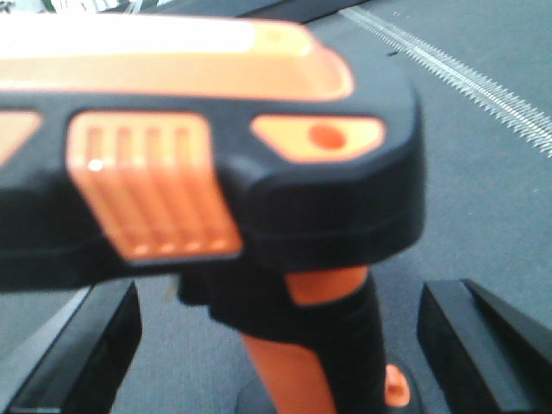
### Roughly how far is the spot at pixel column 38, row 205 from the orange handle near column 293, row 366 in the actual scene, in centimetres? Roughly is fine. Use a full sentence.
The distance of the spot at pixel column 38, row 205 from the orange handle near column 293, row 366 is about 9 centimetres.

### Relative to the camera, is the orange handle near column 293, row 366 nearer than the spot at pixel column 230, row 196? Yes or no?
no

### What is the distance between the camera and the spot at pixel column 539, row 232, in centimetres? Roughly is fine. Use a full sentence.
The spot at pixel column 539, row 232 has a depth from the camera of 24 centimetres.

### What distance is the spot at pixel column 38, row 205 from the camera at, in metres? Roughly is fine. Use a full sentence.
From the lens, the spot at pixel column 38, row 205 is about 0.07 metres away.

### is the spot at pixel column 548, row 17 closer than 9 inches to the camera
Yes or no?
no

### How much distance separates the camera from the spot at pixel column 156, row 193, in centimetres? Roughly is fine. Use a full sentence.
The z-distance from the camera to the spot at pixel column 156, row 193 is 7 centimetres.

